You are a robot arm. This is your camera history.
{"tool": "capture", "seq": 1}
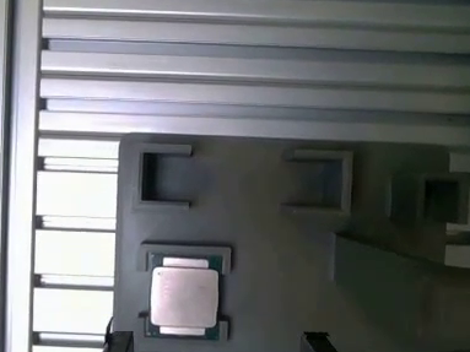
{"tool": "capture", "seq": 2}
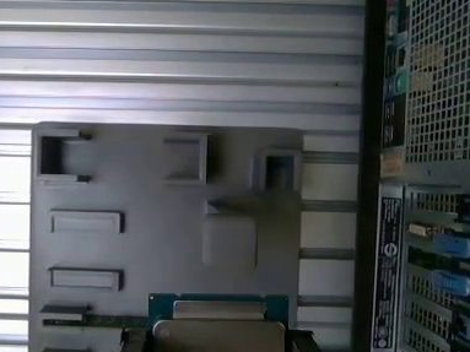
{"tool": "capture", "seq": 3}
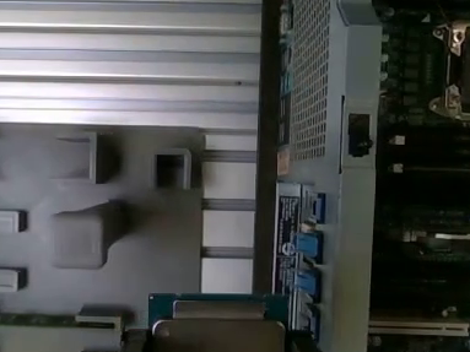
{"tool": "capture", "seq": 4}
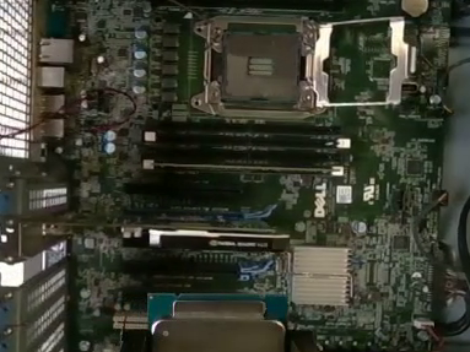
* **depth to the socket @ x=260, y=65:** 377 mm
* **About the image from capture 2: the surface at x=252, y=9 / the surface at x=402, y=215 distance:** 201 mm
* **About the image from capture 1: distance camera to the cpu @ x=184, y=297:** 299 mm
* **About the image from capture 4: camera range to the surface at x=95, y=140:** 366 mm
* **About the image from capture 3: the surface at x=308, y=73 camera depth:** 299 mm
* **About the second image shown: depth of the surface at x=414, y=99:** 342 mm
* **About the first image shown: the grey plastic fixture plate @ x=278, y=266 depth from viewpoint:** 320 mm
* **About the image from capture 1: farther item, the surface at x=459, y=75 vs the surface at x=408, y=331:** the surface at x=459, y=75
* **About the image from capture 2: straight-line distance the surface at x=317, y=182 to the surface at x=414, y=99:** 100 mm
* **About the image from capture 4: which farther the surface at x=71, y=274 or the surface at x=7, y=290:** the surface at x=71, y=274
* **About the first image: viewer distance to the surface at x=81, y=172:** 316 mm
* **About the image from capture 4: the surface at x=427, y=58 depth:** 393 mm
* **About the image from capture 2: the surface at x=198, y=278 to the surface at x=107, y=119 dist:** 148 mm
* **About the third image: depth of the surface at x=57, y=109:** 383 mm
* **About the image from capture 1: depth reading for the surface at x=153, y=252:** 303 mm
